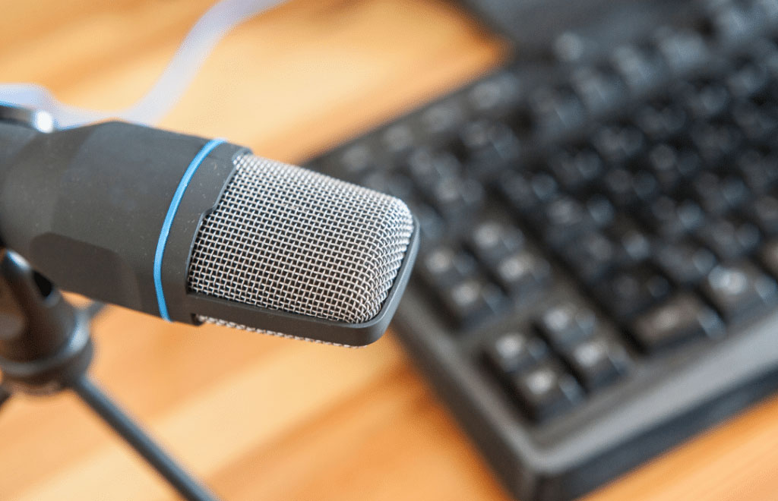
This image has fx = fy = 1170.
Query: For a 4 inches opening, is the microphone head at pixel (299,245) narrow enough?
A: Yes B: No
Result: A: Yes
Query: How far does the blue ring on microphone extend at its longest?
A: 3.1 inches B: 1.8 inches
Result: B: 1.8 inches
